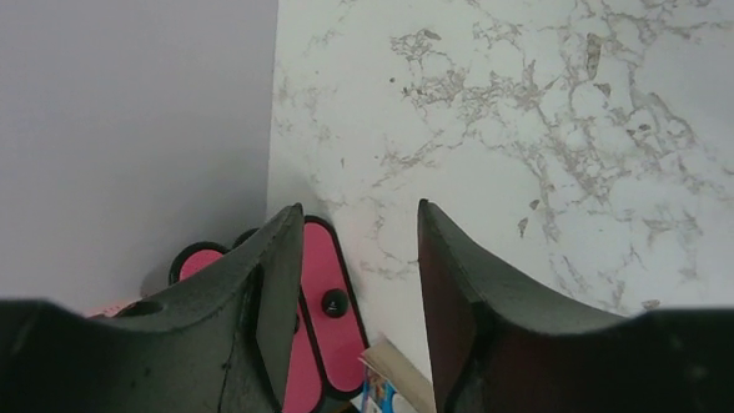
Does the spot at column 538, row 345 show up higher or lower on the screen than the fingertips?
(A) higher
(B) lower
B
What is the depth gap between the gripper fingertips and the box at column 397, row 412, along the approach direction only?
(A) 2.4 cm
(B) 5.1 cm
A
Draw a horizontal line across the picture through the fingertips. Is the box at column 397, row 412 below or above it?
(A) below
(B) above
A
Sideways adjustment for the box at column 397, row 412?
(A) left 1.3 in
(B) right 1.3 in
B
